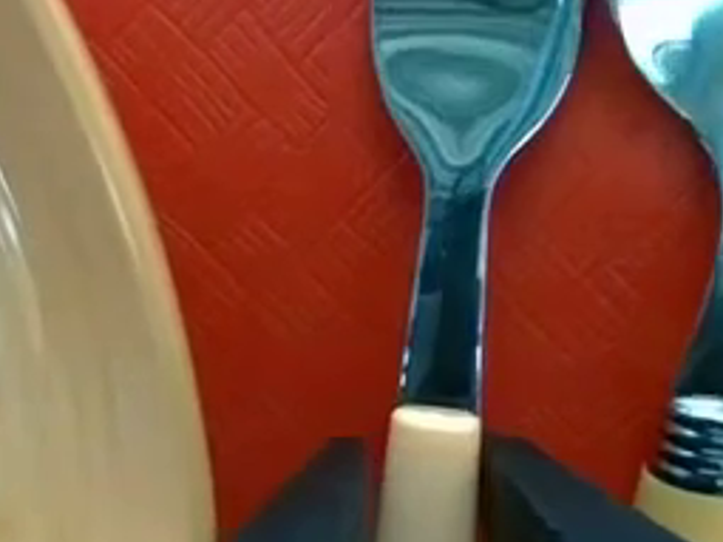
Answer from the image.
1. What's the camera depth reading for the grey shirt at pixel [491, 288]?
grey shirt not found
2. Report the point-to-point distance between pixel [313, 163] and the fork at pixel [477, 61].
approximately 2.3 cm
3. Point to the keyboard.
not found
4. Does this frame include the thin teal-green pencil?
no
